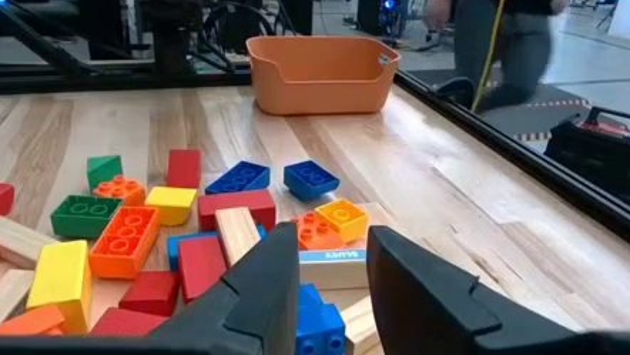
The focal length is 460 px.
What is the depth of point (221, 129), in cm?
58.2
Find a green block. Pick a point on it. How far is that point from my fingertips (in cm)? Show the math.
Where the fingertips would meet: at (337, 243), depth ≈ 10.9 cm
Green block: at (80, 217), depth ≈ 35.6 cm
Ahead = object depth - fingertip depth = 35.6 - 10.9 = 24.7 cm
Right of the fingertips ≈ -17.5 cm
Down from the fingertips ≈ 2.2 cm
Total distance = √(ahead² + right² + down²) = √(24.7² + (-17.5)² + 2.2²) = 30.4 cm
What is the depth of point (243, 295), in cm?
6.9
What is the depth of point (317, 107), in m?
0.630
